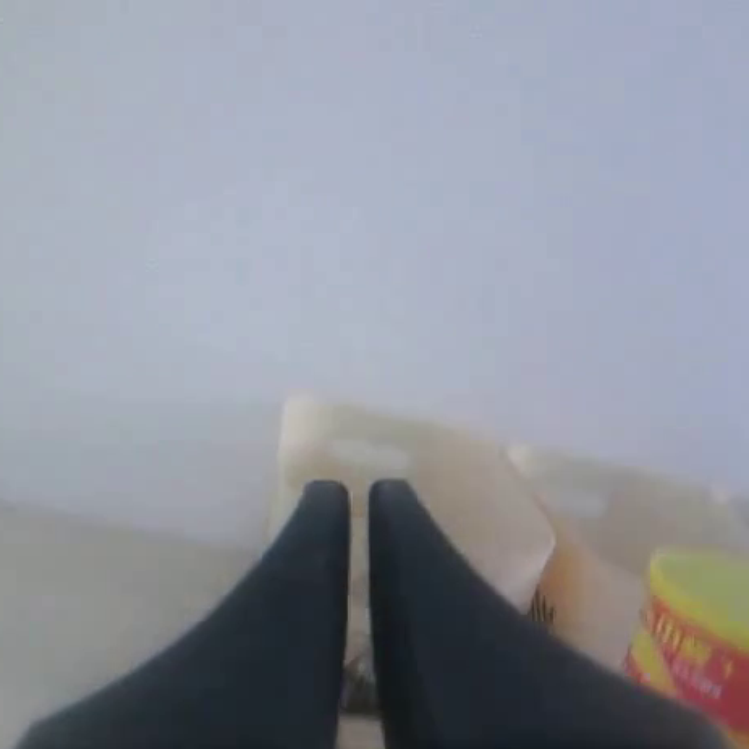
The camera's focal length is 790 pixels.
The gripper needs to line up with the yellow tube; what side-to-side move does that take? A rough figure will do.
=> Maybe 13cm right.
What advance is still needed to bring the fingertips level with the yellow tube? A rough figure will do.
=> That'd be 13cm.
In the gripper's frame of reference, is the yellow tube up or down from the jaws' axis, and how much? A rough figure will do.
=> 12cm down relative to the gripper axis.
